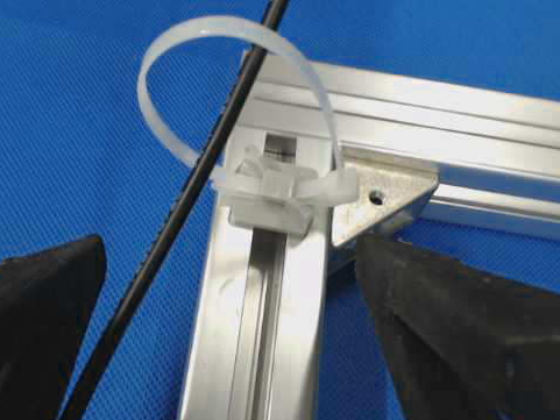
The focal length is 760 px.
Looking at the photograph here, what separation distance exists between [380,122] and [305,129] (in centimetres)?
2.2

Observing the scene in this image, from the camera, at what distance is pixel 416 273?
0.122 metres

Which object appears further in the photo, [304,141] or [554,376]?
[304,141]

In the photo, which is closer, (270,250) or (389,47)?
(270,250)

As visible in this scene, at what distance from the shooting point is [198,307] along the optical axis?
174mm

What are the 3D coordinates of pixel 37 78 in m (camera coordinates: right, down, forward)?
(-0.076, -0.041, 0.235)

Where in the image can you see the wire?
[186,206]

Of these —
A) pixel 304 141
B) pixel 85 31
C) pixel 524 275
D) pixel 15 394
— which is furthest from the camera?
pixel 85 31

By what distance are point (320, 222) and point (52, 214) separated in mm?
77

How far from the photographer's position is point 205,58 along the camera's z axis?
0.249 metres

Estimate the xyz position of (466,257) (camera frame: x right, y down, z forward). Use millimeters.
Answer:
(54, 14, 225)

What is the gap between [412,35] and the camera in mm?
270

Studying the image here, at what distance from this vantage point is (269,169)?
0.189 metres

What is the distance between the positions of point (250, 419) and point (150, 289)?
5.3cm

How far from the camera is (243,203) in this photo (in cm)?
18.3

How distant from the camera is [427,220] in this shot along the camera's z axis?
228 mm

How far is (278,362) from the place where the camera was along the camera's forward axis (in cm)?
16.8

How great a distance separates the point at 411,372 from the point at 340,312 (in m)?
0.079
